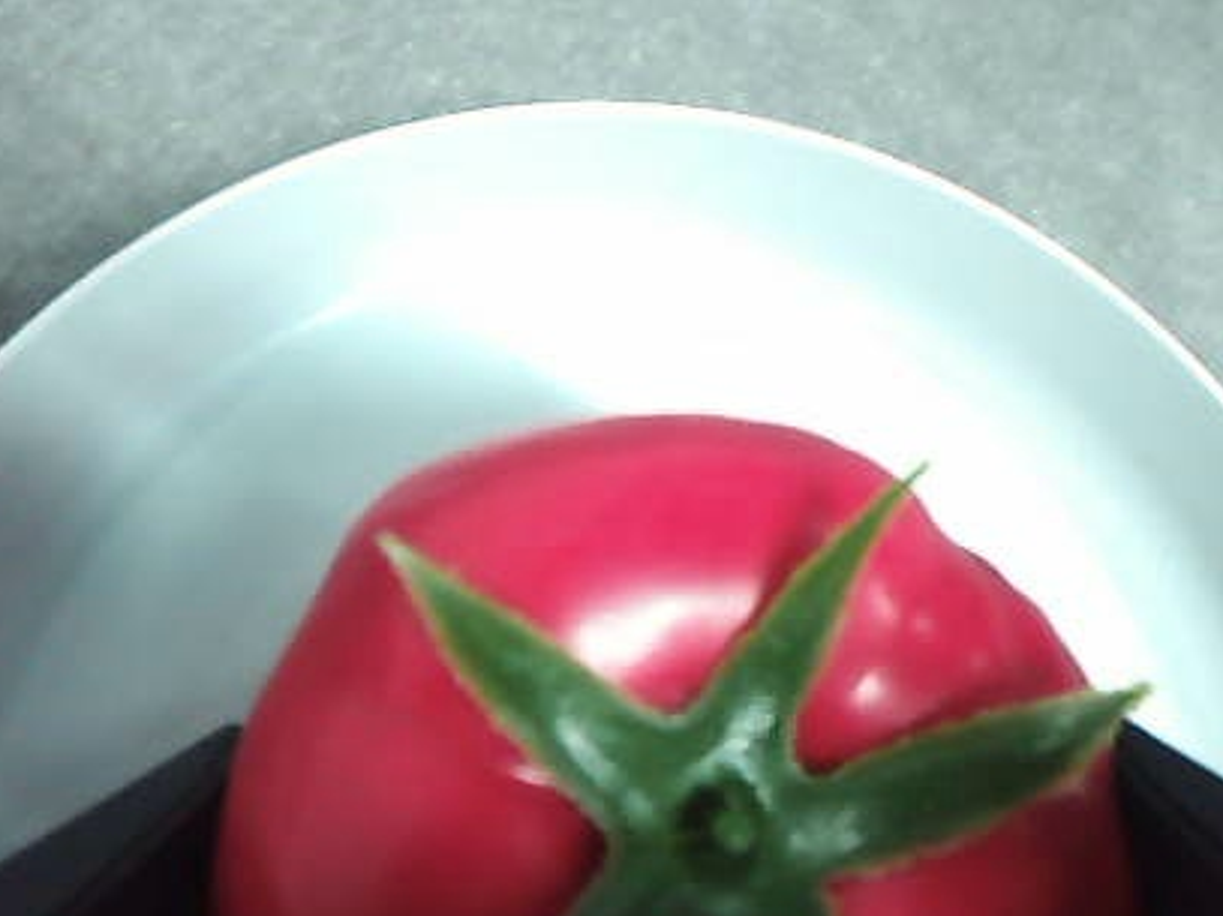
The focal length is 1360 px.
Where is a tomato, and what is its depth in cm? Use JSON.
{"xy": [668, 803], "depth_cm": 8.6}
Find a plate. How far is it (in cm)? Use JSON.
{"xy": [73, 584], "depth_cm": 15.8}
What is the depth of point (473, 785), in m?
0.088
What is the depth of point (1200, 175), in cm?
21.9
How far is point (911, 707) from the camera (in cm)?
9.4
